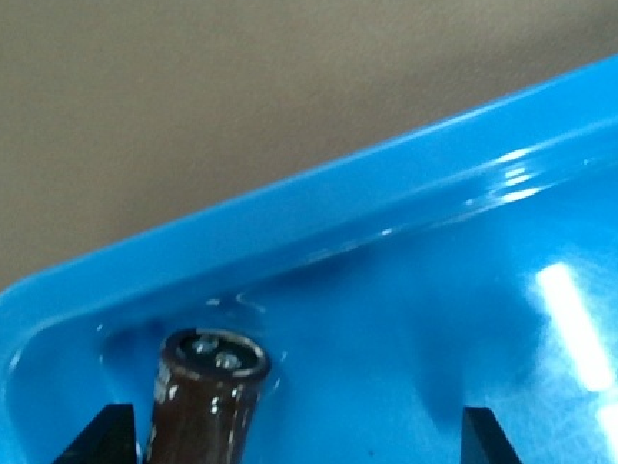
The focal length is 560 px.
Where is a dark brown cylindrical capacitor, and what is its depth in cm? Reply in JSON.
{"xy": [212, 371], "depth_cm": 13.9}
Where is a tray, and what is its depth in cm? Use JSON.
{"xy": [560, 257], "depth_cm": 14.5}
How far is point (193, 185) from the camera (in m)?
0.16
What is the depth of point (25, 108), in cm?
16.3
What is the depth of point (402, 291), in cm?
15.2
